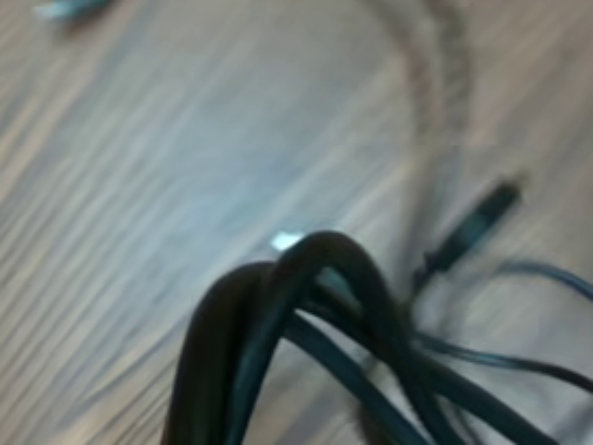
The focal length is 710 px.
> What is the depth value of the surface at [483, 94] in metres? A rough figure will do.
0.33 m
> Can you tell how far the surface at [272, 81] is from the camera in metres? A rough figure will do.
0.32 m
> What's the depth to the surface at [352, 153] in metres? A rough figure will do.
0.32 m
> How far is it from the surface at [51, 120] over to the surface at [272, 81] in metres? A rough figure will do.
0.10 m
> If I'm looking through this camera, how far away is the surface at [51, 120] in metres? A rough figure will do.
0.31 m
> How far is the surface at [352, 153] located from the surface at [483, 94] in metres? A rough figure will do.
0.06 m
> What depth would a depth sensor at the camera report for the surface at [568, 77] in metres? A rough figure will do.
0.33 m
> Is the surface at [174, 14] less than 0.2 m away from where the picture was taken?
No
